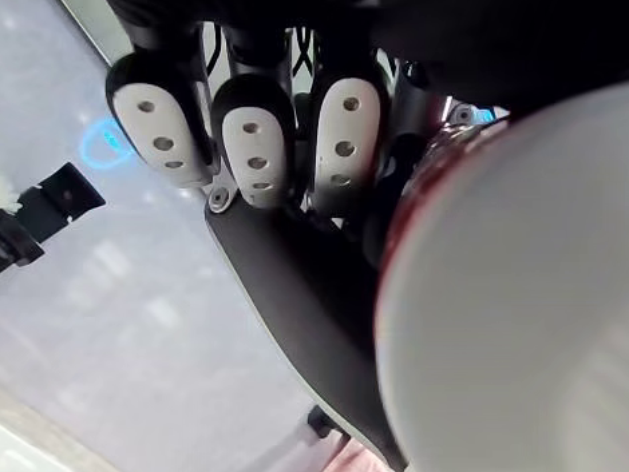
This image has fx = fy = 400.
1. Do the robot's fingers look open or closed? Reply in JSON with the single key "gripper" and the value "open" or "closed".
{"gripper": "closed"}
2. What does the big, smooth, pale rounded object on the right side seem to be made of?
It seems to be made of smooth white plastic.
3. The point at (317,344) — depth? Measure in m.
about 0.114 m
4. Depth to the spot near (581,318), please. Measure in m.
about 0.048 m
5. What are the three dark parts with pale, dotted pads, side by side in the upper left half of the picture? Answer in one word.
Fingers
